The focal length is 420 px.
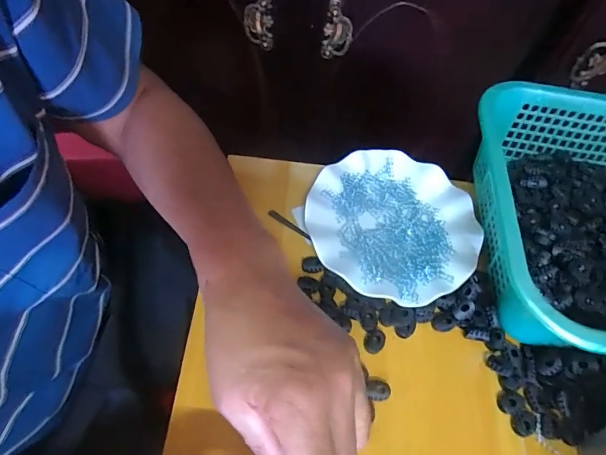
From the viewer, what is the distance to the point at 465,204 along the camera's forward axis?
0.465 metres

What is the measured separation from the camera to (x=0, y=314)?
0.939ft

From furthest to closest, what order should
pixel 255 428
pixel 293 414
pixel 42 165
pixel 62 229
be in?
pixel 62 229 → pixel 42 165 → pixel 255 428 → pixel 293 414

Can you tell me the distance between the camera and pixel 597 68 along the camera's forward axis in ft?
1.878

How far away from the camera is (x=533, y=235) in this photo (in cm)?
42.5

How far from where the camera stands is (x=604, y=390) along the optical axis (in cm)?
36.0

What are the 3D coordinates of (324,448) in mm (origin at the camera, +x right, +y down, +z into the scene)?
(10, 103, 195)

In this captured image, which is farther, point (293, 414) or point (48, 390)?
point (48, 390)

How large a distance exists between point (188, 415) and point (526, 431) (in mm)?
285

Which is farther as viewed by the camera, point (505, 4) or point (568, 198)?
point (505, 4)

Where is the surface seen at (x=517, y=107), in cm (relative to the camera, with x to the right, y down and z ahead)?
(24.2, -13.5, 47.5)

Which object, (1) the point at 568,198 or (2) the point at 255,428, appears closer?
(2) the point at 255,428

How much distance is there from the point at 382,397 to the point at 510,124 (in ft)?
1.126

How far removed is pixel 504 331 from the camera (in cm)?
40.1

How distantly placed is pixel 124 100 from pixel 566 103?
0.461 meters

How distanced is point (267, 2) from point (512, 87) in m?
0.337

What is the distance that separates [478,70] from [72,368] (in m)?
0.629

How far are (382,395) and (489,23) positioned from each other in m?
0.497

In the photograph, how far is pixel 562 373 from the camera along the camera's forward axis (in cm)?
37.0

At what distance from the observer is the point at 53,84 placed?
0.884ft

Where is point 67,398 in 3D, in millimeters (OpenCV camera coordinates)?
(-207, 150, 362)

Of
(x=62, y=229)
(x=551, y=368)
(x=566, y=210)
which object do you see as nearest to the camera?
(x=62, y=229)

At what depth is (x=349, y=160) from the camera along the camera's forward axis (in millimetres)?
483
